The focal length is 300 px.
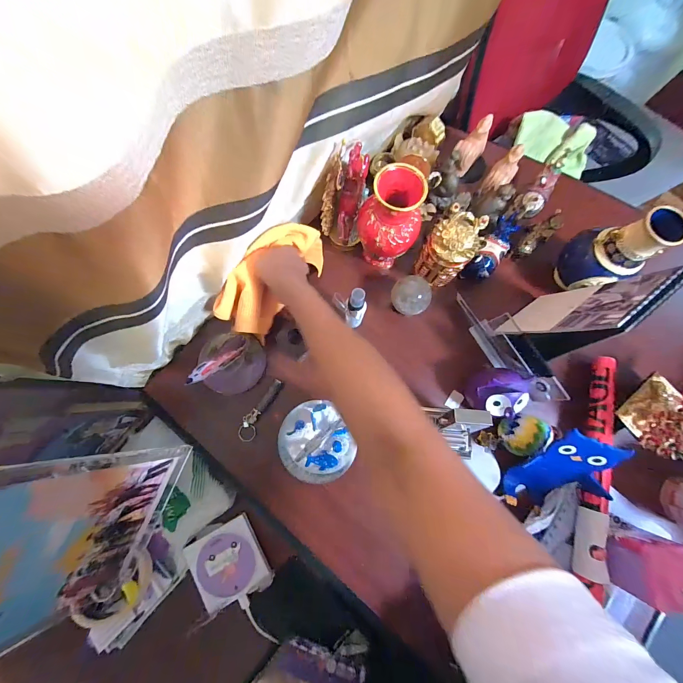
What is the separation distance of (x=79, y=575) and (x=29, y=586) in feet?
0.118

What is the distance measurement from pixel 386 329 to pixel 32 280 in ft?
1.300

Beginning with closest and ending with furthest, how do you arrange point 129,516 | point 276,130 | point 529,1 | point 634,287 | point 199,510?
point 129,516 → point 276,130 → point 634,287 → point 199,510 → point 529,1

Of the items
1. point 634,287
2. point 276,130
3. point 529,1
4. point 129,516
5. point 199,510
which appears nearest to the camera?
point 129,516

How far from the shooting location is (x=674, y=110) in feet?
2.868

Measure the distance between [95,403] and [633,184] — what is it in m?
1.661

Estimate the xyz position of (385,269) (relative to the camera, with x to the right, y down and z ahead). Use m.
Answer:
(0.074, -0.122, 0.500)

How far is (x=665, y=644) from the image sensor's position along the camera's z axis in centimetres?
41.5

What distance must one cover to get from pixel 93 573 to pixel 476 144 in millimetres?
701

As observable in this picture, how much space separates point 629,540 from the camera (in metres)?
0.375

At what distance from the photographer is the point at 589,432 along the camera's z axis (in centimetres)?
41.6

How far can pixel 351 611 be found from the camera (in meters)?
0.439

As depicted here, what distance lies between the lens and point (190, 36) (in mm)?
180

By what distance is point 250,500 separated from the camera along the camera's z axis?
44.5 cm

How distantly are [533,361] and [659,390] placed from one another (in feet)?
0.670

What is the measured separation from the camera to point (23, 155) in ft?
0.509

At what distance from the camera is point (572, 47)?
682mm

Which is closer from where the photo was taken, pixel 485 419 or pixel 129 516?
pixel 129 516

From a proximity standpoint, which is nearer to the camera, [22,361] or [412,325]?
[22,361]

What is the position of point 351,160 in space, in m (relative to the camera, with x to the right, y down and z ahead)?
(0.013, -0.235, 0.383)

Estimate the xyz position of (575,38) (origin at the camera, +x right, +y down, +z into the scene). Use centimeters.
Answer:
(53.2, -68.8, 67.0)

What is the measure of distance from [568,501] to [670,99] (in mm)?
1230

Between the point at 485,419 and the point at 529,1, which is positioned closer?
the point at 485,419
